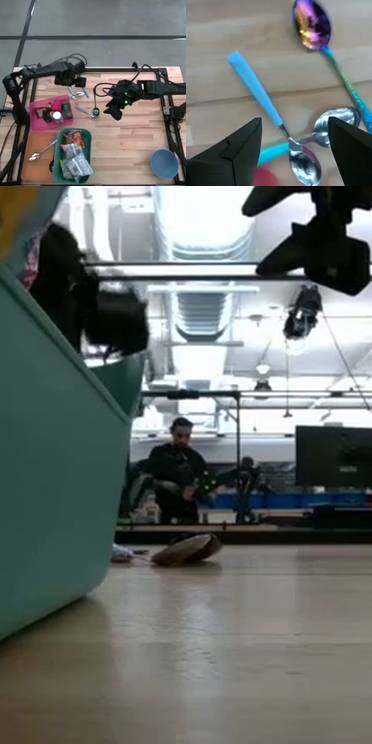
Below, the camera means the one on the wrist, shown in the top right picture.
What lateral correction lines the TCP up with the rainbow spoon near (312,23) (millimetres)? 20mm right.
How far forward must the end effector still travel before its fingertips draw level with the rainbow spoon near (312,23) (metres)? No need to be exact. Approx. 0.08m.
